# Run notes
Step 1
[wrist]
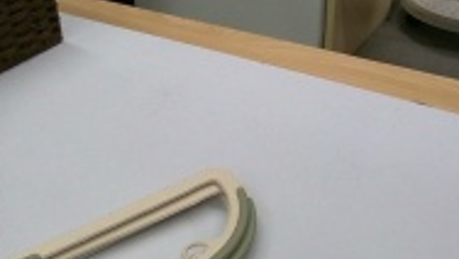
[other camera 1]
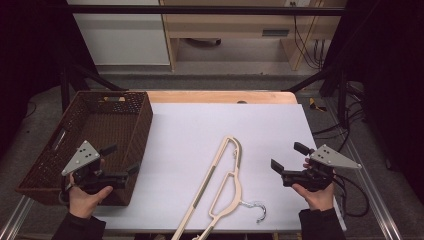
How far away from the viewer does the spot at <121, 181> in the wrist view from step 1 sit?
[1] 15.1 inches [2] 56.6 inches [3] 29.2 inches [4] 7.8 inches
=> 1
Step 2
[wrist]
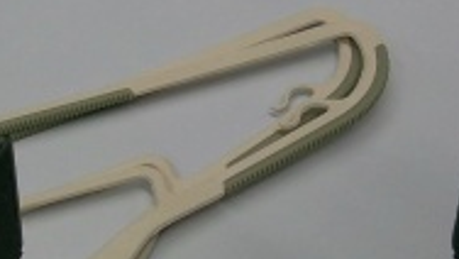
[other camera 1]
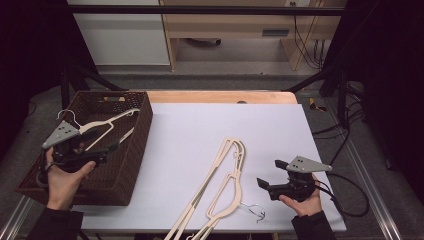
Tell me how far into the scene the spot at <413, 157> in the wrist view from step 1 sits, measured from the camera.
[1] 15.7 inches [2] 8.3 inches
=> 1
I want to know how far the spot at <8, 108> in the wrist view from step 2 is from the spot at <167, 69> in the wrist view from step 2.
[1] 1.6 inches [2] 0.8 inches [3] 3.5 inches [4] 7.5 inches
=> 3
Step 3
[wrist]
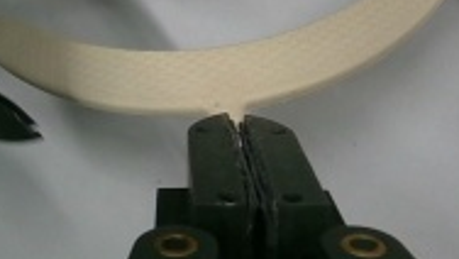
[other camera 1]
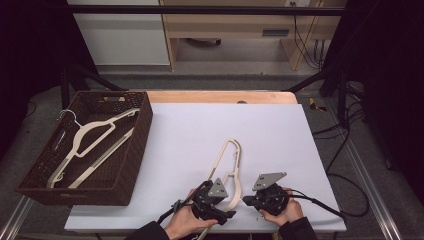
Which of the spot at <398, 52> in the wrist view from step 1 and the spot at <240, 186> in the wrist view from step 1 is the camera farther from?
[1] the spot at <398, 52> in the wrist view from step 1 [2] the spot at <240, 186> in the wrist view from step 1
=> 1
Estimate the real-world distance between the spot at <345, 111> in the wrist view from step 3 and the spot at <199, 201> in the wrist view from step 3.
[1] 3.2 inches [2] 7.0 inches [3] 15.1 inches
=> 1
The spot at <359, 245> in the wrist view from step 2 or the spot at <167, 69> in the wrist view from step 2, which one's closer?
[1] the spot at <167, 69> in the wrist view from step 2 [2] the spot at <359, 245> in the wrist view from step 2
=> 2
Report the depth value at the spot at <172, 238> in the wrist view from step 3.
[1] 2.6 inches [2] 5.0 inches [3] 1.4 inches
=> 1
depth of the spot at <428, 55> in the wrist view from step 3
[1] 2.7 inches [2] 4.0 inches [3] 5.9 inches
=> 3
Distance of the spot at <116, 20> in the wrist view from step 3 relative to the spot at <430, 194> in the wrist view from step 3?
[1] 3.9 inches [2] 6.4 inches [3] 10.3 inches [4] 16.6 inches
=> 1
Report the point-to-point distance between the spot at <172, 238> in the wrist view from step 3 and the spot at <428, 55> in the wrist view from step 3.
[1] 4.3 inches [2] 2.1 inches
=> 1
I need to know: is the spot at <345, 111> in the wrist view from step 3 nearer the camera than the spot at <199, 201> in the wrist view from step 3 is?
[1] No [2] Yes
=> 1
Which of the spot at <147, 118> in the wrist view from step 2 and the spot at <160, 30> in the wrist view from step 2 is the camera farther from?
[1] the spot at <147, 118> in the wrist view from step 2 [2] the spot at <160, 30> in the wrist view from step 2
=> 2
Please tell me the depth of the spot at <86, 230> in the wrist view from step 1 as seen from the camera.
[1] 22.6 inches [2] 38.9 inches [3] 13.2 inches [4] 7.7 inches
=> 3
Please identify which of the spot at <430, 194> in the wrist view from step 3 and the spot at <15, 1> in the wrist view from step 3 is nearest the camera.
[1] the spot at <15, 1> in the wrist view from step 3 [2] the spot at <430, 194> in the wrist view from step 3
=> 2
